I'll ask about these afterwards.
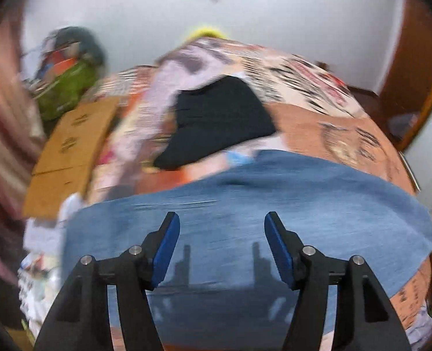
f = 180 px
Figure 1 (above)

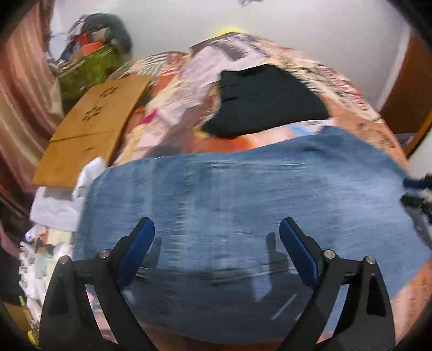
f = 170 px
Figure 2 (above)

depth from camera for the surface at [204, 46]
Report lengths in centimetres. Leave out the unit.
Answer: 52.1
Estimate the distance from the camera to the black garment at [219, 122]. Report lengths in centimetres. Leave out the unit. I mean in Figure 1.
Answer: 34.9
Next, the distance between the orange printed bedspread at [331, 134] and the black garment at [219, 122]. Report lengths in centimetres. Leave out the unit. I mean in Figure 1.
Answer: 24.5
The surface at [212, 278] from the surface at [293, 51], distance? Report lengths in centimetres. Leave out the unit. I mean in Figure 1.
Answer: 174.7
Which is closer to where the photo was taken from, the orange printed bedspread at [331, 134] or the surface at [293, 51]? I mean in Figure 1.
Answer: orange printed bedspread at [331, 134]
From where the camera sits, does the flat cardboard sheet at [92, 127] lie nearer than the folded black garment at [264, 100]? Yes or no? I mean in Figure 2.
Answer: no
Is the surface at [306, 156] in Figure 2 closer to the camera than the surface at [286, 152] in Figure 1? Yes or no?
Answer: yes
